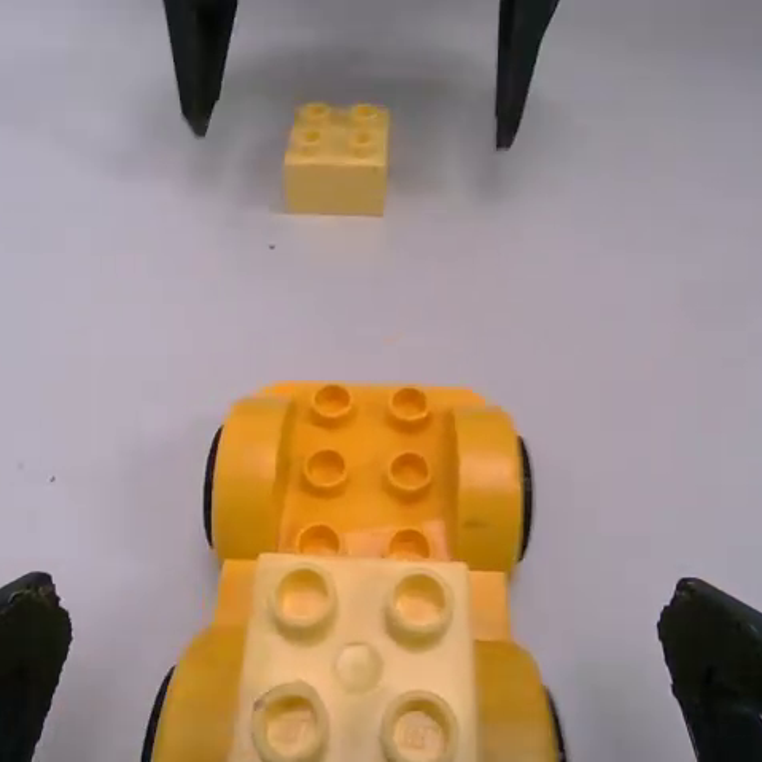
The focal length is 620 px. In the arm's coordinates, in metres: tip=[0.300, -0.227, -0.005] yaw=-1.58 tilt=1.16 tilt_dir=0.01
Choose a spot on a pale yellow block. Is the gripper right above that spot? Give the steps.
Pale yellow block: at (357, 659)
Spot straight below the gripper: (362, 611)
Offset right in the image ≈ -0.001 m
Offset up in the image ≈ -0.009 m
Image right, in the arm's axes = (cos(yaw), sin(yaw)) = (cos(-1.58), sin(-1.58)) = (-0.009, -1.000)
Image up, in the arm's axes = (-sin(yaw), cos(yaw)) = (1.000, -0.009)
Move = offset right * image right + offset up * image up = -0.001 * (-0.009, -1.000) + (-0.009) * (1.000, -0.009) = (-0.009, 0.001) m
Goal = tip + move = (0.300, -0.227) + (-0.009, 0.001) = (0.291, -0.226) m
Distance to move = sqrt((-0.009)^2 + 0.001^2) = 0.009 m
Lined up (within 0.02 m)? 0.009 < 0.02, so yes
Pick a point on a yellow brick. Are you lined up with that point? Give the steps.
Yellow brick: at (336, 156)
Spot straight below the gripper: (362, 611)
Offset right in the image ≈ -0.007 m
Offset up in the image ≈ 0.146 m
Image right, in the arm's axes = (cos(yaw), sin(yaw)) = (cos(-1.58), sin(-1.58)) = (-0.009, -1.000)
Image up, in the arm's axes = (-sin(yaw), cos(yaw)) = (1.000, -0.009)
Move = offset right * image right + offset up * image up = -0.007 * (-0.009, -1.000) + 0.146 * (1.000, -0.009) = (0.146, 0.006) m
Goal = tip + move = (0.300, -0.227) + (0.146, 0.006) = (0.446, -0.221) m
Distance to move = sqrt(0.146^2 + 0.006^2) = 0.146 m
Lined up (within 0.02 m)? 0.146 >= 0.02, so no
